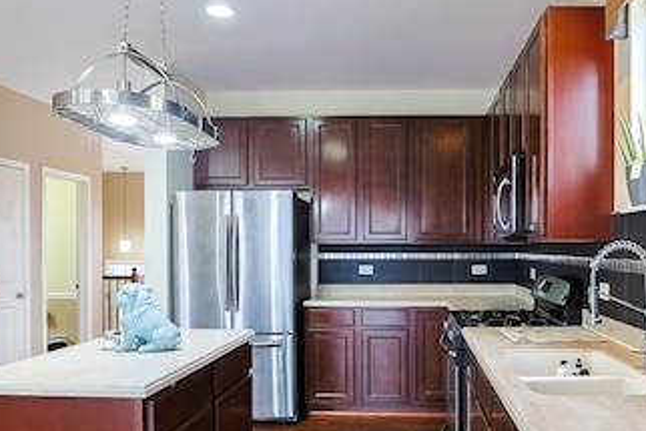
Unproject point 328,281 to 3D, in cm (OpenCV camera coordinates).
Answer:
(7, 60, 516)

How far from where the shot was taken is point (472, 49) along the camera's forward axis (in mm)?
3827

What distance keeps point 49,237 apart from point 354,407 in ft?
17.4

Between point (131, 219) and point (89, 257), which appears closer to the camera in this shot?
point (89, 257)

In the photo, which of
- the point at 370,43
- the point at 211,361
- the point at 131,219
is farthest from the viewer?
the point at 131,219

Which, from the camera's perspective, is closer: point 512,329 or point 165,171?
point 512,329

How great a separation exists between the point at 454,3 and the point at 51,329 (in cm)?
676

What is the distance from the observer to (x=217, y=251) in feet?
14.6

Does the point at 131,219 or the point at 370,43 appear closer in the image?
the point at 370,43

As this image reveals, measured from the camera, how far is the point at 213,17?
3.47 meters

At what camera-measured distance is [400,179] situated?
477 centimetres

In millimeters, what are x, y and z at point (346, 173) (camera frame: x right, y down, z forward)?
(216, -337, 4827)

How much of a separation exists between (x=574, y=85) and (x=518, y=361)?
124cm

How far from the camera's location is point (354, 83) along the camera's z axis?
473cm

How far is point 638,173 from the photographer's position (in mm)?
1902

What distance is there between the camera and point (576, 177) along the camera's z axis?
2.44 m

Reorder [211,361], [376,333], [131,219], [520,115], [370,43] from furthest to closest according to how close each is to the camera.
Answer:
[131,219] > [376,333] > [370,43] > [520,115] > [211,361]

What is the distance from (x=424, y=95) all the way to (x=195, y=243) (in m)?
2.23

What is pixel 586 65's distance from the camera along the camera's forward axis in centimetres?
244

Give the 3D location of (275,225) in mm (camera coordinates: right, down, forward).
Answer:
(-322, 84, 4379)

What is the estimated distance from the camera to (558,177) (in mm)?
2447

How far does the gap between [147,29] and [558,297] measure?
9.34 feet

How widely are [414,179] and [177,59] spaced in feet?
6.44
